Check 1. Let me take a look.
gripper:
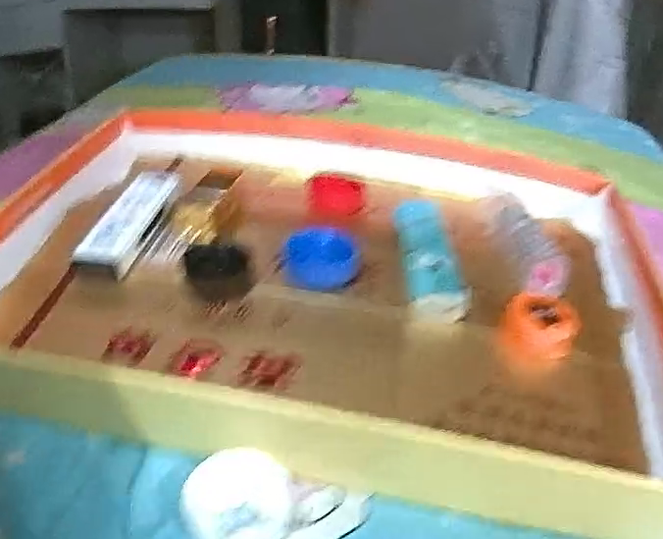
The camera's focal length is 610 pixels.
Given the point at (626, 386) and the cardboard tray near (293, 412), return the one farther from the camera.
The point at (626, 386).

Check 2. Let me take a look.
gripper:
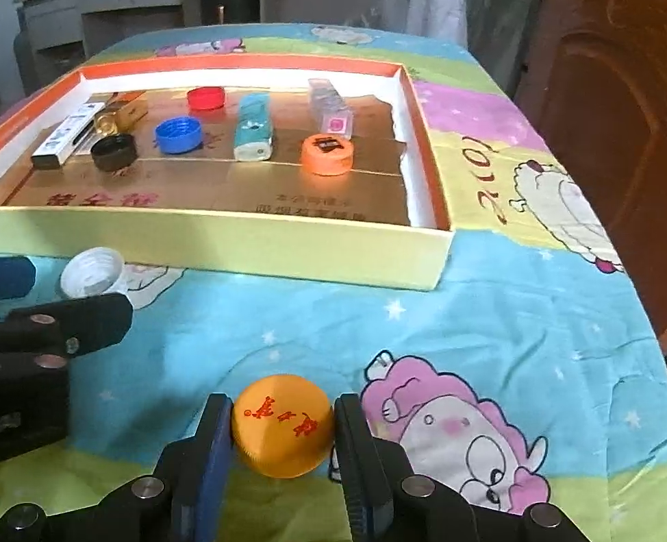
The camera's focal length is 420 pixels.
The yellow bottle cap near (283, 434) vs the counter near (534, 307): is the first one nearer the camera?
Yes.

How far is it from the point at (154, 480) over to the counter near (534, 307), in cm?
17.2 centimetres.

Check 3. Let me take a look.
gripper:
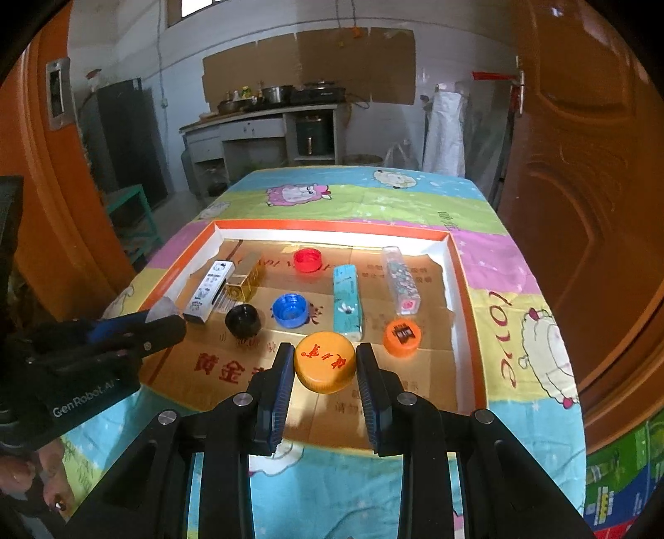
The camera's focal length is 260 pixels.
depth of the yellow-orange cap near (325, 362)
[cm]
11.2 centimetres.

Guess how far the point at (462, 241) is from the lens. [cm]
30.6 centimetres.

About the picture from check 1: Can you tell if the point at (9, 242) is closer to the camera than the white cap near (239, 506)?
No.

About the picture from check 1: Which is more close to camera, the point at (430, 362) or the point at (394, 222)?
The point at (430, 362).

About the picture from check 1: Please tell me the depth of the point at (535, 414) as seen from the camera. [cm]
20.9 centimetres.

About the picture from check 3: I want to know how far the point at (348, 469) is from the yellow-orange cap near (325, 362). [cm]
8.5 centimetres.

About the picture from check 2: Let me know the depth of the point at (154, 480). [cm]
6.9 centimetres.

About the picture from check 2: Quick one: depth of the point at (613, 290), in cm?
19.8 centimetres.

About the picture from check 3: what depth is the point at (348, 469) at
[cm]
13.1 centimetres.

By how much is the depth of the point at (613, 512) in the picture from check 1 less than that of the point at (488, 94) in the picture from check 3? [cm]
104.5 centimetres.

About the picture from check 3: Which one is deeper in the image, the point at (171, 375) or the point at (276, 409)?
The point at (171, 375).

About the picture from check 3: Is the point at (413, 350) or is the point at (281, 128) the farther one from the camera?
The point at (281, 128).

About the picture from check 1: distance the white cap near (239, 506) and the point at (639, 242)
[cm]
23.0 centimetres.

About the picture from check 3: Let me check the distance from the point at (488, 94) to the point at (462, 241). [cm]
188.6 centimetres.

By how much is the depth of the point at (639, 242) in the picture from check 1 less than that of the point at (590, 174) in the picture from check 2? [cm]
38.5 centimetres.

